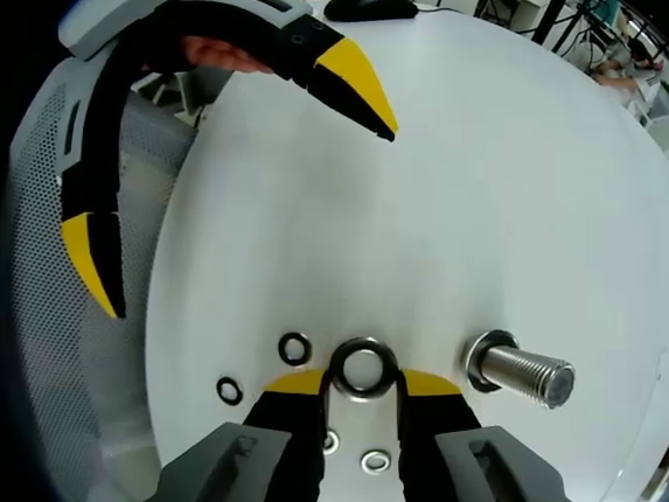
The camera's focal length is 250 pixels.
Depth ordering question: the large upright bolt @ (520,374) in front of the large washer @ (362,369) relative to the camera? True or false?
True
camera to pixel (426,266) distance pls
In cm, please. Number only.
13.0
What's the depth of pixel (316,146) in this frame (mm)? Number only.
153
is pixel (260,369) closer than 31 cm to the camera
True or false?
True
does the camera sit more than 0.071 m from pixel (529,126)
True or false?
True
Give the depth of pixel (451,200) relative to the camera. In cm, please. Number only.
13.7
